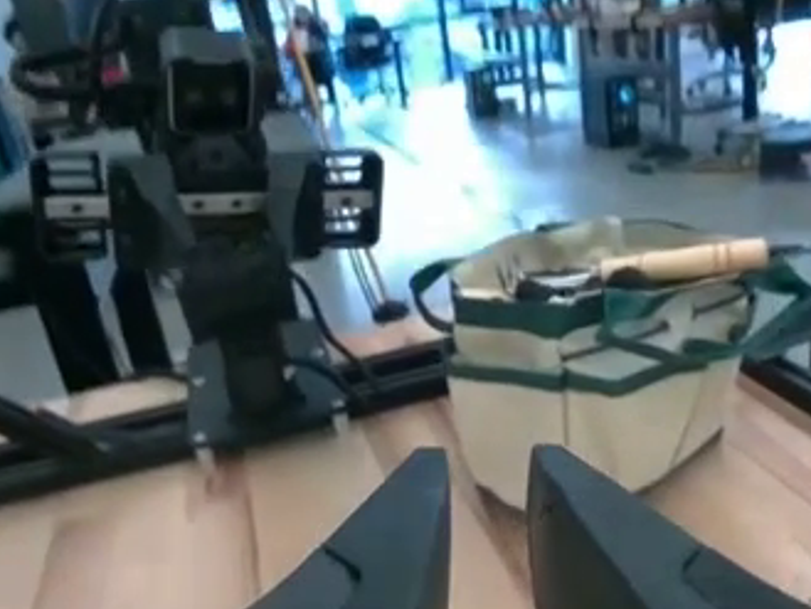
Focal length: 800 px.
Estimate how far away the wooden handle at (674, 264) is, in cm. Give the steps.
Real span ≈ 9.9 cm
Endpoints: (600, 275), (768, 252)
Span in pixels = √((768 - 600)² + (275 - 252)²) = 170 px
Depth = focal length × real span / span in pixels = 800 × 9.9 / 170 = 46.6 cm
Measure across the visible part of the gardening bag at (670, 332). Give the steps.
Real span ≈ 22.4 cm
Endpoints: (451, 403), (810, 287)
Span in pixels = √((810 - 451)² + (403 - 287)²) = 377 px
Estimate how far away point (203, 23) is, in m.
0.45
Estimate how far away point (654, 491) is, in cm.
50.5
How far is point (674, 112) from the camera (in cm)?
487.3
